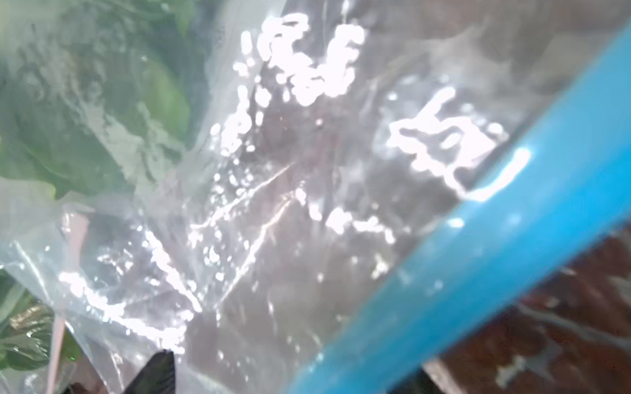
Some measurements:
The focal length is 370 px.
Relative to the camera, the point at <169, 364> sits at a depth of 9 centimeters.
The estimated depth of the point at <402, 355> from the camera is 10 centimeters.
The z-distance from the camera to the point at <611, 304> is 8 centimeters.
